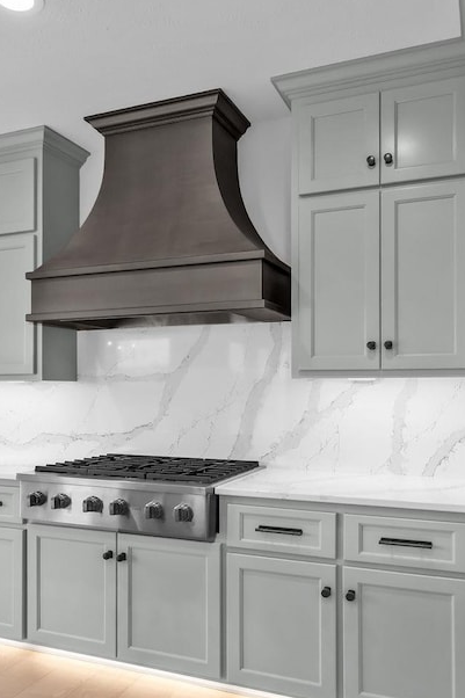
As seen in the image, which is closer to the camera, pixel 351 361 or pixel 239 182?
pixel 351 361

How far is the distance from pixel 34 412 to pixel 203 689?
6.33 feet

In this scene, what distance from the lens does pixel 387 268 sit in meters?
2.69

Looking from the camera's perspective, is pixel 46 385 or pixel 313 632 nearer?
pixel 313 632

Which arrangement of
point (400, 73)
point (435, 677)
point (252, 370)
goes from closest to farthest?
point (435, 677), point (400, 73), point (252, 370)

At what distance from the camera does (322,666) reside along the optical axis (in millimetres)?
2404

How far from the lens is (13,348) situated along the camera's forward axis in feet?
11.4

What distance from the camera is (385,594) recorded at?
2324 mm

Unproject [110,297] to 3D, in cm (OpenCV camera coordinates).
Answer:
(-57, -24, 296)

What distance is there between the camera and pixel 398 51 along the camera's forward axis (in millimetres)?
2634

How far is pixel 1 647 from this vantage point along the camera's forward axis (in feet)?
9.97

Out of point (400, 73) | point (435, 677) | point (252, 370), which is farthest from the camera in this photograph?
point (252, 370)

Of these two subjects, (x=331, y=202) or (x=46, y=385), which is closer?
(x=331, y=202)

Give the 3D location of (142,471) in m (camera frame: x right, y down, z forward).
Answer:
(-0.41, 0.56, 2.83)

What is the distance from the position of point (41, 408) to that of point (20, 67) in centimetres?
189

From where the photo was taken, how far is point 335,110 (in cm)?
282

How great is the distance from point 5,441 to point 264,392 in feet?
5.76

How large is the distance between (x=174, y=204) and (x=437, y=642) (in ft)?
7.14

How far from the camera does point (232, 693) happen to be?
2589 mm

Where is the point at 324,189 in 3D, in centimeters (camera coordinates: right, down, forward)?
(40, -70, 281)

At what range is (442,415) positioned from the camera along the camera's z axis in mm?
2910

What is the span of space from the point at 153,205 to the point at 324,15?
112 centimetres

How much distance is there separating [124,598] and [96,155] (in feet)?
8.08
